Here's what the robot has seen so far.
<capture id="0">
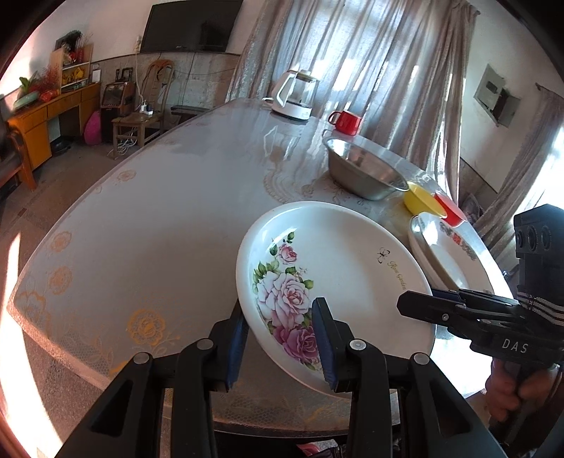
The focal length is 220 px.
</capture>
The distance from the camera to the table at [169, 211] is nineteen centimetres.
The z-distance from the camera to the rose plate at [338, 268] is sixteen centimetres.
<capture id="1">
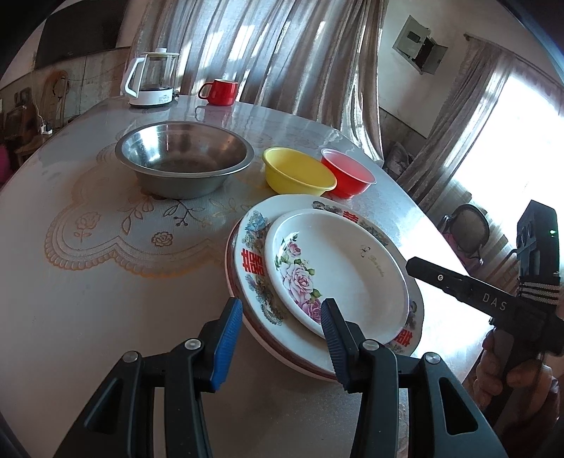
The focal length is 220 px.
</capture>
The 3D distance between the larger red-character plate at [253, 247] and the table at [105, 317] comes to thirteen centimetres.
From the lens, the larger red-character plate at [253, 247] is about seventeen centimetres away.
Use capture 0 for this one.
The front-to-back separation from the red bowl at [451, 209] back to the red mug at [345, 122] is thirty-two centimetres.
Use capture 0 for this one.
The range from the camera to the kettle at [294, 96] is fifty-eight centimetres.
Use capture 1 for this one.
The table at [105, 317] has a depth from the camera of twelve centimetres.
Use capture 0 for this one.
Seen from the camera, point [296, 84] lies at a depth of fifty-four centimetres.
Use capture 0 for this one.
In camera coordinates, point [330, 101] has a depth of one hundred fifty-three centimetres.
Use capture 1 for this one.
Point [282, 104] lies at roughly one hundred fifty-seven centimetres from the camera.
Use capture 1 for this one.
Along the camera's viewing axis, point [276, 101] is one hundred fifty-seven centimetres out.
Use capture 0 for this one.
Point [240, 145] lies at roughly thirty-five centimetres from the camera.
